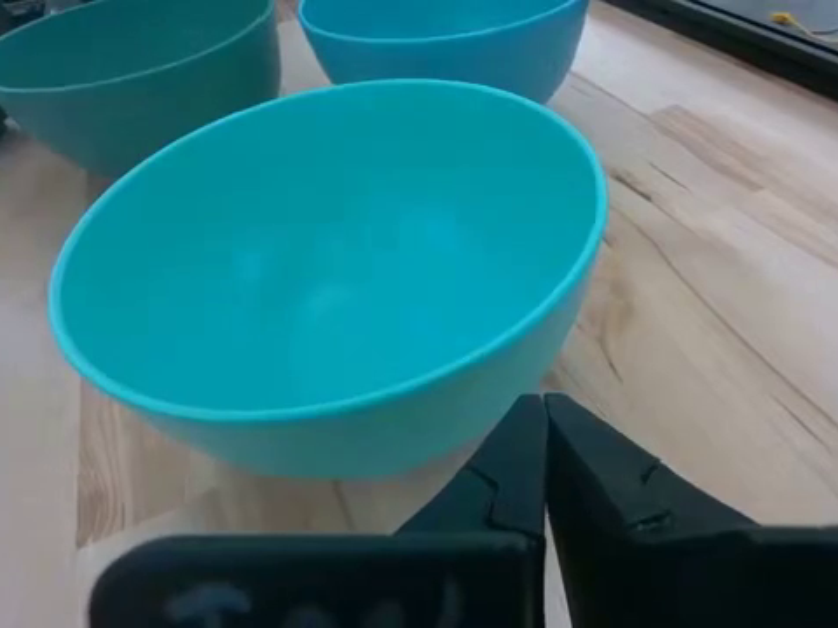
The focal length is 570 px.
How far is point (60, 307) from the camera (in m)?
0.134
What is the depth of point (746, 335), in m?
0.209
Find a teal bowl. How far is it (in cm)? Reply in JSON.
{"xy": [128, 89], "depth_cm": 24.6}
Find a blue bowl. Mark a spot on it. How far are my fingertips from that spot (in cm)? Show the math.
Where the fingertips would meet: at (540, 412), depth ≈ 10.9 cm
Blue bowl: at (322, 273), depth ≈ 22.1 cm
Ahead = object depth - fingertip depth = 22.1 - 10.9 = 11.2 cm
Right of the fingertips ≈ -7.4 cm
Down from the fingertips ≈ -3.5 cm
Distance = √(ahead² + right² + down²) = √(11.2² + (-7.4)² + (-3.5)²) = 13.9 cm
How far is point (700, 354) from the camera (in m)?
0.204
